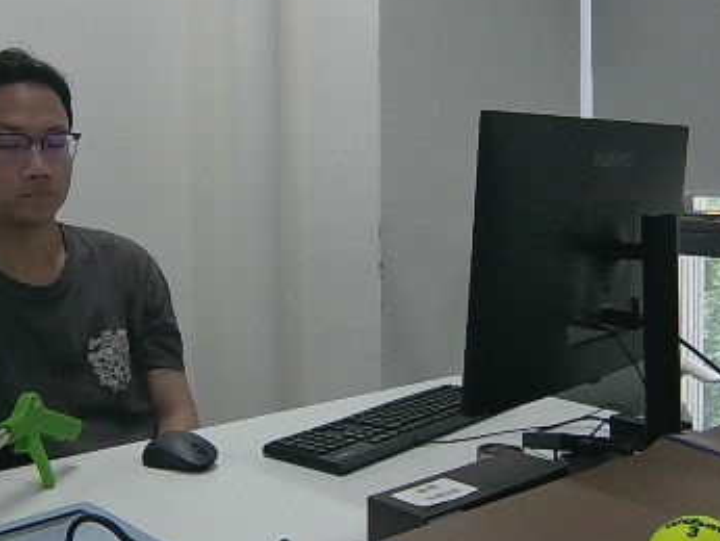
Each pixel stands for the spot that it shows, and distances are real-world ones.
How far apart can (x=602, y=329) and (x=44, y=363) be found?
0.84 metres

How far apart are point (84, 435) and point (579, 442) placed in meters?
0.76

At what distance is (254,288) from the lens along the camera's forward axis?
2579mm

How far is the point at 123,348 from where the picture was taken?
62.56 inches

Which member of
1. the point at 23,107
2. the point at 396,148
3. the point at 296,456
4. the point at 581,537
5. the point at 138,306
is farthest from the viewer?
the point at 396,148

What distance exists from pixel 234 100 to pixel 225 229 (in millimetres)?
353

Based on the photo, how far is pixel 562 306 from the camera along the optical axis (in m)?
1.12

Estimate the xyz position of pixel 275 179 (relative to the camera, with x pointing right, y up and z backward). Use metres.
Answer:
(-0.227, 0.244, -2.584)

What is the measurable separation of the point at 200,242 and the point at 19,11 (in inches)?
30.66

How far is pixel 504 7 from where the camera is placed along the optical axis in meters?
2.66

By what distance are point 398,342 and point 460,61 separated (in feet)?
2.51

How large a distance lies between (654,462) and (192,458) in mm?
587

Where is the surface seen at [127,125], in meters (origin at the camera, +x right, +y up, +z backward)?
(-0.629, 0.392, -2.595)

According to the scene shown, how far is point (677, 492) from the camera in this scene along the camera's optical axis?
880 mm

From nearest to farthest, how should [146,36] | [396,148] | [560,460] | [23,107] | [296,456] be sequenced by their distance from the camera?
[560,460], [296,456], [23,107], [396,148], [146,36]

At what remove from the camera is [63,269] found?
1.54m

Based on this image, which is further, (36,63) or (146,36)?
(146,36)

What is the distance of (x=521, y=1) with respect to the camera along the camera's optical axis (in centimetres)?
270.3

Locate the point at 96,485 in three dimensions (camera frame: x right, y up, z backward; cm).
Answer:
(-32.3, -26.4, -119.6)

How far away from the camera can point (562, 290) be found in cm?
112.1

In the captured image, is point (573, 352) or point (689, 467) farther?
point (573, 352)

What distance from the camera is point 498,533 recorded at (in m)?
0.78
